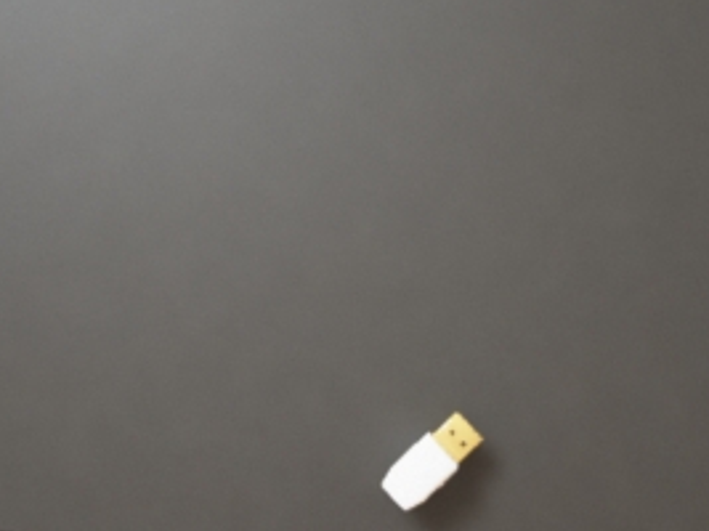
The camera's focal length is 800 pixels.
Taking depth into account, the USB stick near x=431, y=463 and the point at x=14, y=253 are 16 cm apart.
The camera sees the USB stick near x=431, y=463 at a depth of 26 cm.
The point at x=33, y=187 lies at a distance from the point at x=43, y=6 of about 6 cm.
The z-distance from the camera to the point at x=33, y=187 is 29 cm.
